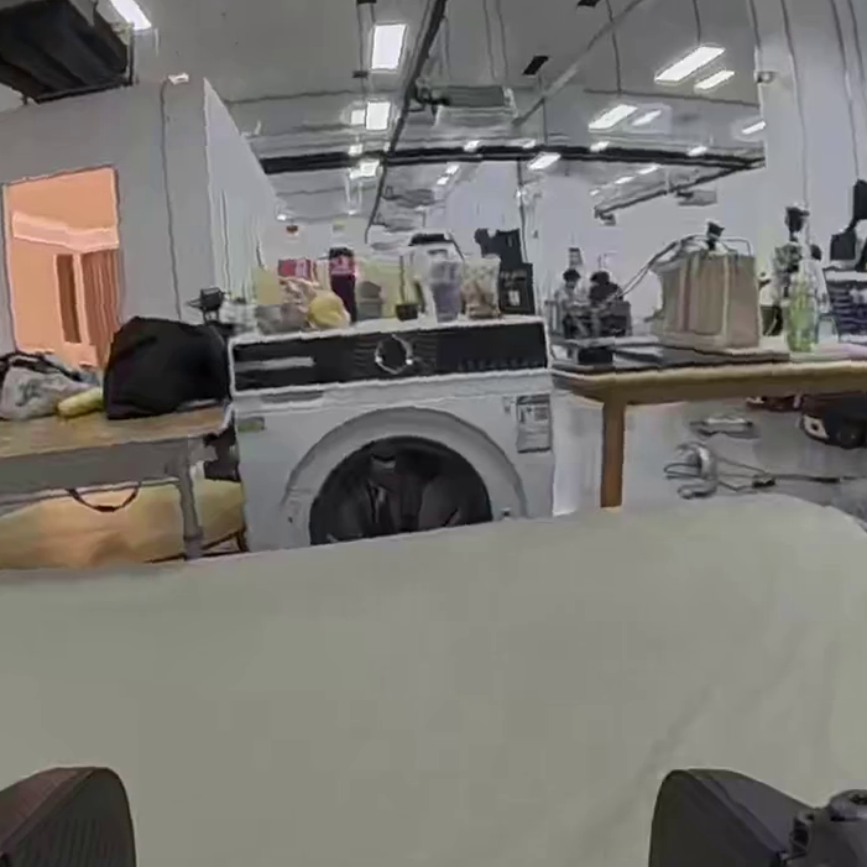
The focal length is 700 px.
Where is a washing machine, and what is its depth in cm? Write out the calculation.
Location: (369, 426)
Edges: (238, 444), (550, 411)
Apparent span = √((550 - 238)² + (444 - 411)²) = 314 px
Physical span ≈ 58.0 cm
Distance = focal length · physical span / apparent span = 700 · 58.0 / 314 = 129.3 cm
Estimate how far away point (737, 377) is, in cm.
122.2
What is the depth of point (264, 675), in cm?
59.9
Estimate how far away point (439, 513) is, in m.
1.383
